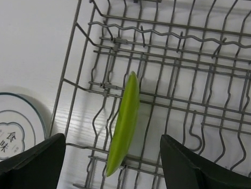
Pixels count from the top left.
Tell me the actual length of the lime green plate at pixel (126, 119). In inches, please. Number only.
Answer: 4.8
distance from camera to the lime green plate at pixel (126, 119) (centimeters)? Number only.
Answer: 24.1
